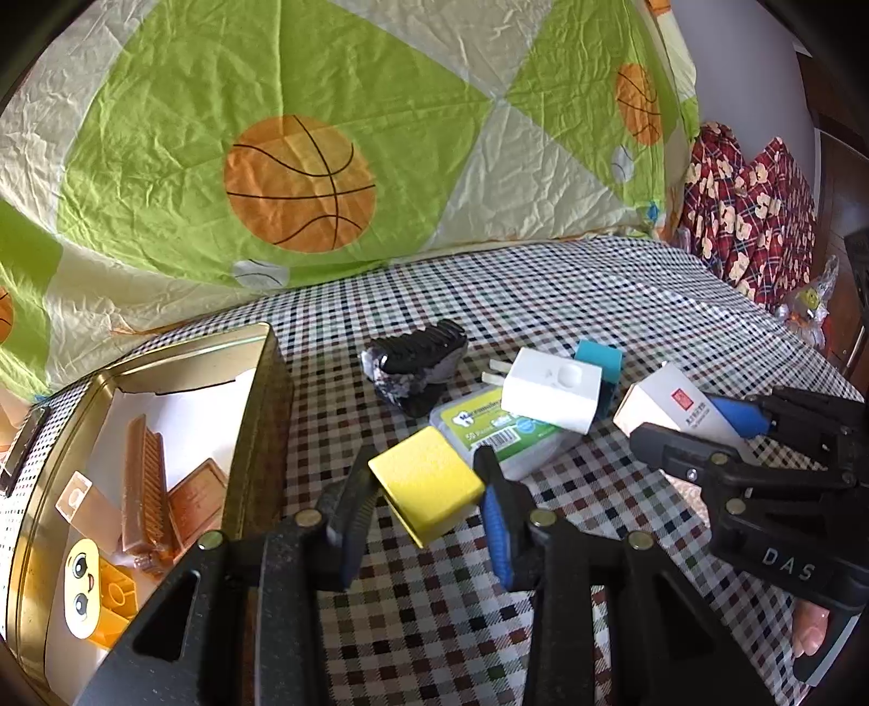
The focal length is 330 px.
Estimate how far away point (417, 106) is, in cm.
27.0
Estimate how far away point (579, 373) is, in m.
0.156
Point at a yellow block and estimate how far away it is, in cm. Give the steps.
Position in the image: (427, 484)
Edge pixels: (391, 508), (461, 459)
Size in the image = sqrt((461 - 391)^2 + (508 - 459)^2) = 85 px
Actual size ≈ 2.5 cm
Depth = focal length * actual size / size in the image = 330 * 2.5 / 85 = 9.7 cm
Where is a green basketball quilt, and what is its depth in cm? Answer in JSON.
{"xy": [299, 185], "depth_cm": 27.9}
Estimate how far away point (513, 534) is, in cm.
7.2
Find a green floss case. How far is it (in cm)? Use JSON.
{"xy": [500, 435], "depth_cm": 15.6}
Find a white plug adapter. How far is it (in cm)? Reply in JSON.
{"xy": [552, 389], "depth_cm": 14.9}
